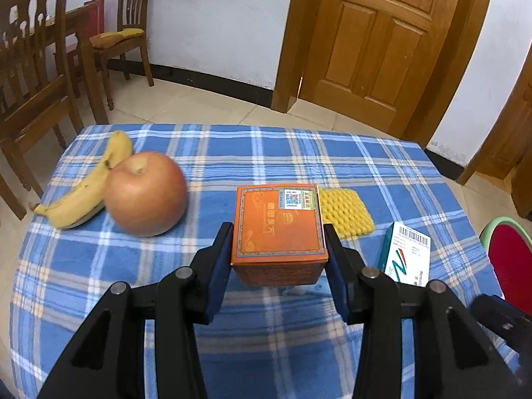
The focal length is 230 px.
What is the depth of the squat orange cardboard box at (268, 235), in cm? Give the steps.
Real span ≈ 4.2 cm
Edge pixels: (233, 235), (324, 235)
Span in pixels = 324 - 233 = 91 px
Depth = focal length · real span / span in pixels = 230 · 4.2 / 91 = 10.6 cm
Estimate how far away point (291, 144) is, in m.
0.296
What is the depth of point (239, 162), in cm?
25.9
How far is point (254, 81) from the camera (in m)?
1.351
